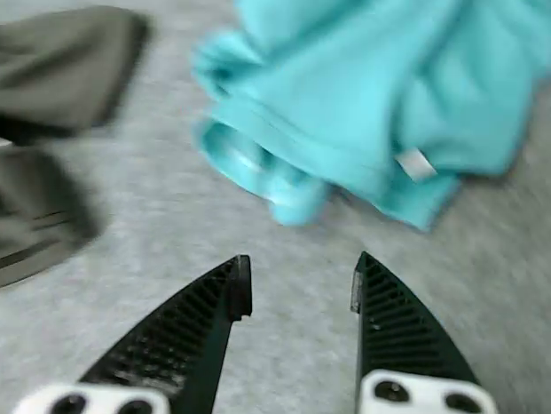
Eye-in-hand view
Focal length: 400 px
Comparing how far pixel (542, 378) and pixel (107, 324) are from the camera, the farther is pixel (107, 324).
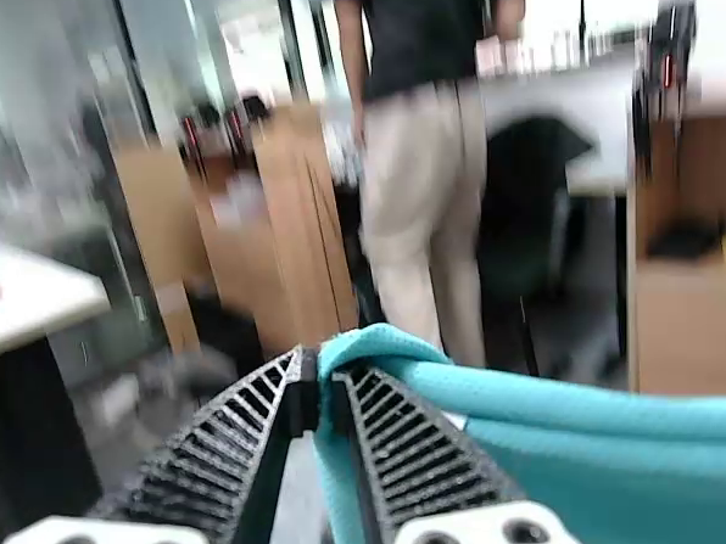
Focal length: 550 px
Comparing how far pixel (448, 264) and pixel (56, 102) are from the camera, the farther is pixel (56, 102).
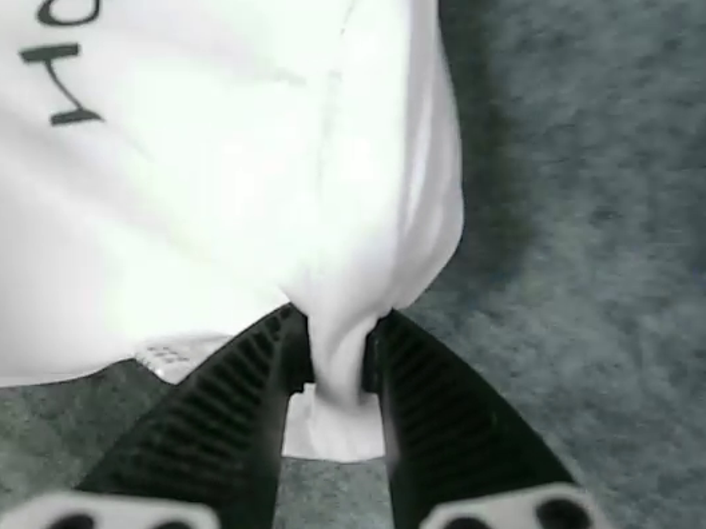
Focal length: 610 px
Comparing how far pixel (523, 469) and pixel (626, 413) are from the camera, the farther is pixel (626, 413).
